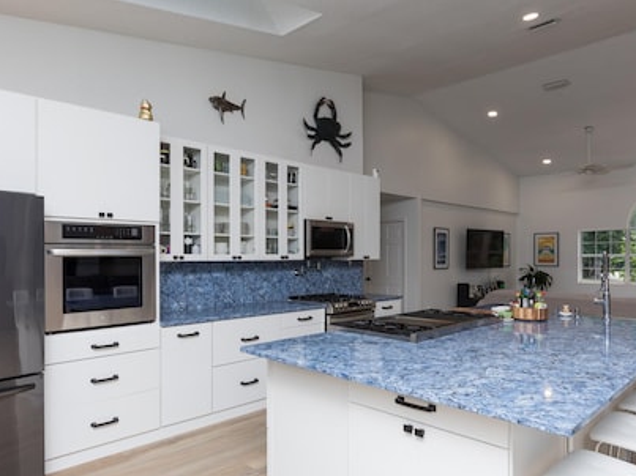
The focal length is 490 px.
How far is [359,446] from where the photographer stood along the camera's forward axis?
2002 millimetres

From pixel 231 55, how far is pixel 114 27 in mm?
1134

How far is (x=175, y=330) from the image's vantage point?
3.31 meters

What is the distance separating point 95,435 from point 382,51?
410cm

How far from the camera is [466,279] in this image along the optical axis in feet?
28.9

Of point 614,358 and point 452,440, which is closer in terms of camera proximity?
point 452,440

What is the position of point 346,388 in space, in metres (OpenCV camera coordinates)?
(0.12, 0.65, 2.07)

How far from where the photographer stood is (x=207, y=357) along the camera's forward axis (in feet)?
11.5

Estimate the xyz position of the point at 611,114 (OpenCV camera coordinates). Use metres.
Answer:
(4.15, -1.74, 7.23)

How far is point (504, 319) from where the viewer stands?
3126 mm

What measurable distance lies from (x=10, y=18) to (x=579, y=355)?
3910mm

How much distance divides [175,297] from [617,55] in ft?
18.2

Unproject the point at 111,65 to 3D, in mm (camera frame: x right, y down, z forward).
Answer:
(-1587, -1315, 3729)

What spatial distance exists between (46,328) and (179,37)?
2.52 metres

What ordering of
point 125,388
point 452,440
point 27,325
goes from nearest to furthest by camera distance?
point 452,440
point 27,325
point 125,388

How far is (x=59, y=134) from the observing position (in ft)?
9.23

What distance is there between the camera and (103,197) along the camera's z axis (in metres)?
3.01

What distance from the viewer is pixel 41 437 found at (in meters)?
2.54

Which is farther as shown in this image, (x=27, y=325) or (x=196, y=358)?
(x=196, y=358)

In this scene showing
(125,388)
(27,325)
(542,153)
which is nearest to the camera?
(27,325)

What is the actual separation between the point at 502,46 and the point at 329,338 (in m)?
4.07

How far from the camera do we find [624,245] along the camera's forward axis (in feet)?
31.0

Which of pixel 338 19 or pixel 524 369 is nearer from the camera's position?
pixel 524 369
